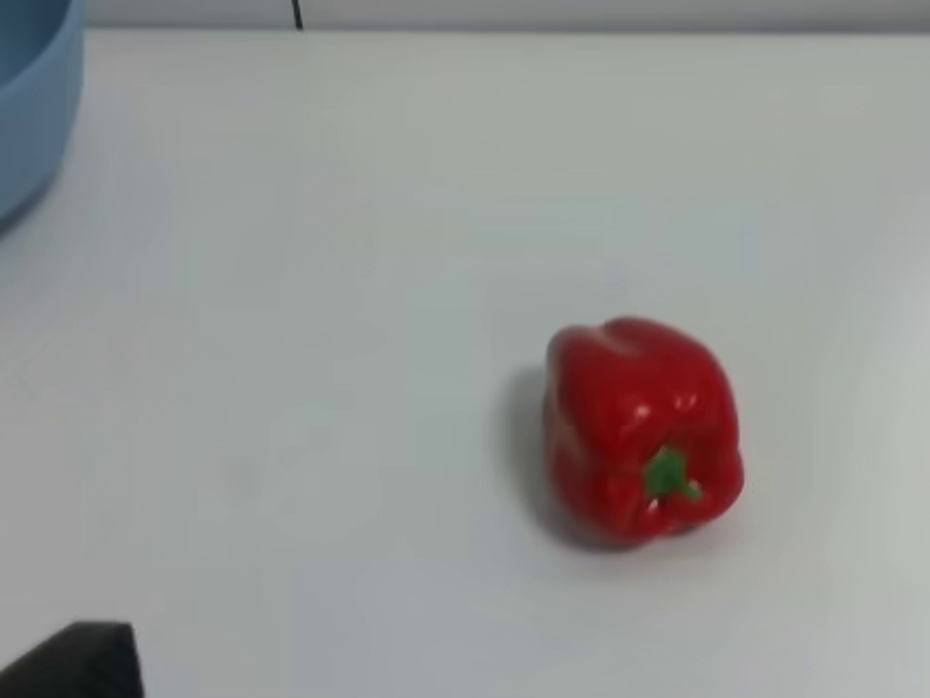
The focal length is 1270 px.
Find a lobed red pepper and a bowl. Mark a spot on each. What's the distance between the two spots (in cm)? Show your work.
Lobed red pepper: pixel (639, 407), depth ≈ 44.5 cm
Bowl: pixel (5, 1), depth ≈ 59.6 cm
Gap in the image plane ≈ 34.4 cm
Depth gap = 59.6 − 44.5 = 15.1 cm
Total distance = √(gap in the image plane² + depth gap²) = √(34.4² + 15.1²) = 37.6 cm
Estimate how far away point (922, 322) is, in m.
0.57
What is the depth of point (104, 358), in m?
0.53
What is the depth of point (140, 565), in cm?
46.8
